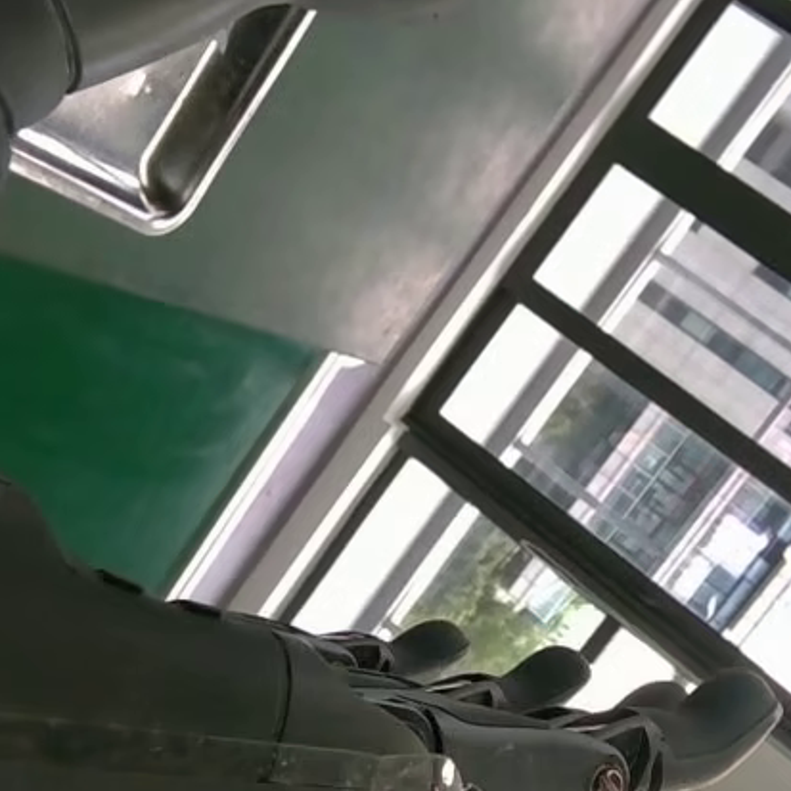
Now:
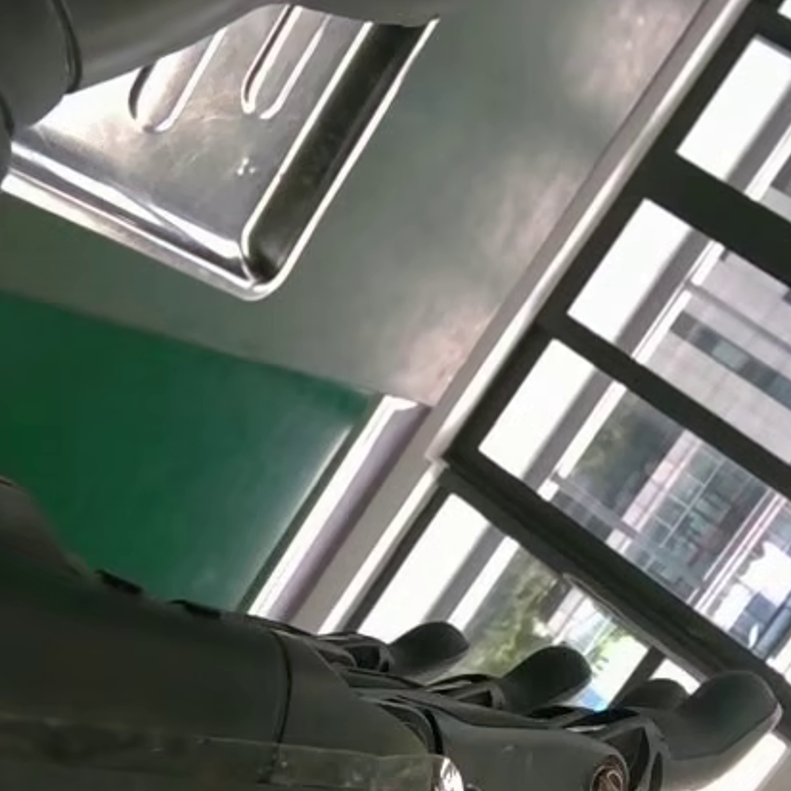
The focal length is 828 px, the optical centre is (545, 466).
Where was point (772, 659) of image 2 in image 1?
[729, 631]
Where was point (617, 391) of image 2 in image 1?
[583, 359]
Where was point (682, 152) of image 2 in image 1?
[655, 117]
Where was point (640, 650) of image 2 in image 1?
[597, 618]
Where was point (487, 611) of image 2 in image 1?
[448, 576]
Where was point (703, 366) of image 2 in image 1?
[671, 337]
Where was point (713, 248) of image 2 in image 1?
[684, 217]
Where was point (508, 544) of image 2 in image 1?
[468, 510]
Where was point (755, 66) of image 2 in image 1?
[731, 31]
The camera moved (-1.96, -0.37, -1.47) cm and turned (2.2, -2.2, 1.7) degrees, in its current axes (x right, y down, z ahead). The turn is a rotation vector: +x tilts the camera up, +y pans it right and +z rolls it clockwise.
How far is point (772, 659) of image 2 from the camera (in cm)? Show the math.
Same point in image 1: (729, 631)
Lens distortion: small
Without the rotation = (729, 631) rotated by (-2.2, 2.2, -1.7) degrees = (770, 660)
Disparity in x = 770 - 772 = -2 px, too small to triangulate
Estimated depth ~ 232.9 cm
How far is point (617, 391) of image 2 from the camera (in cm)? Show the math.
Same point in image 1: (583, 359)
Lens distortion: small
Without the rotation = (583, 359) rotated by (-2.2, 2.2, -1.7) degrees = (612, 389)
Disparity in x = 612 - 617 = -5 px, too small to triangulate
Estimated depth ~ 246.5 cm
